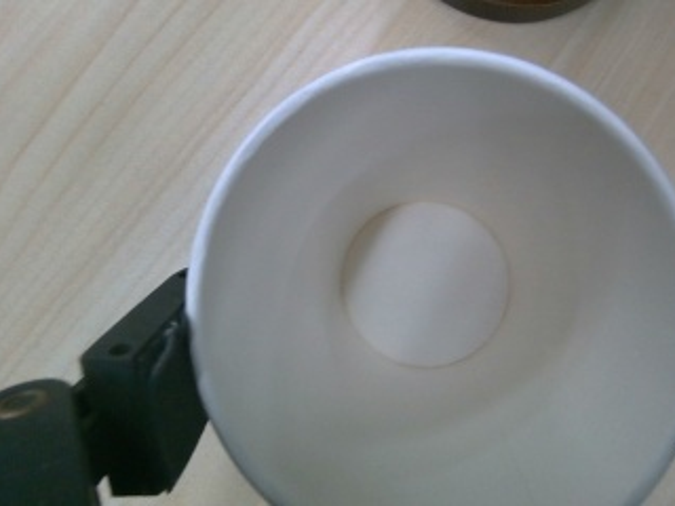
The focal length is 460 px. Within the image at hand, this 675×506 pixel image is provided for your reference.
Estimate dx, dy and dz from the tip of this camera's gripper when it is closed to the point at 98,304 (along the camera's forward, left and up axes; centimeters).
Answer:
(5.4, 10.2, -1.2)

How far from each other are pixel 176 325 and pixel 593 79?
177mm

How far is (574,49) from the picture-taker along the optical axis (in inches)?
6.73

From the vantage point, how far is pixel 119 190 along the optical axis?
0.169 m

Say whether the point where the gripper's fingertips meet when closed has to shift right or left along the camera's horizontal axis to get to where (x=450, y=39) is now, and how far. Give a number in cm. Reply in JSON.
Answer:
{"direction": "right", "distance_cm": 2.4}

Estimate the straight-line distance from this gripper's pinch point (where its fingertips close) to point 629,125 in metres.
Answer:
0.123

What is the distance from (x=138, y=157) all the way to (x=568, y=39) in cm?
17.0

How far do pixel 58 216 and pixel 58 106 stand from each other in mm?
41

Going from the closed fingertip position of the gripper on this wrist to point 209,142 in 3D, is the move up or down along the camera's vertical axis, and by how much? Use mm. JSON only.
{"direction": "up", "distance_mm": 47}

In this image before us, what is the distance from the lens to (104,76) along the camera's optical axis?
17.3cm

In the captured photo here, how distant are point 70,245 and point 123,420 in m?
0.121

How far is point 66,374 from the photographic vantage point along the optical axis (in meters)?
0.163

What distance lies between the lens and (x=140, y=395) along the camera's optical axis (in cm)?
6.6

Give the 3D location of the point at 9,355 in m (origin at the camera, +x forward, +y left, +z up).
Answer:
(0.165, 0.112, -0.035)

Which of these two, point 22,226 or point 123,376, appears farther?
point 22,226

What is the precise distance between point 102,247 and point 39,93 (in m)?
0.062

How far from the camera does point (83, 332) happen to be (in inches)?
6.47

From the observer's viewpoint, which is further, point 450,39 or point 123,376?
point 450,39

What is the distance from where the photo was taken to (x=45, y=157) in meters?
0.171

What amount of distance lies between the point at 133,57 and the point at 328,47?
72 millimetres

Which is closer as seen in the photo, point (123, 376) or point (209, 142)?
point (123, 376)

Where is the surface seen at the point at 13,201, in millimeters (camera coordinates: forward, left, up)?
(170, 114, 18)

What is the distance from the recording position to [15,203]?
17.0cm

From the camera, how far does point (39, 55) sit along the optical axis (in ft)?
0.574

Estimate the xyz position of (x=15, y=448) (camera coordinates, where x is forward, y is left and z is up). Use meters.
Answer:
(0.057, 0.038, -0.023)
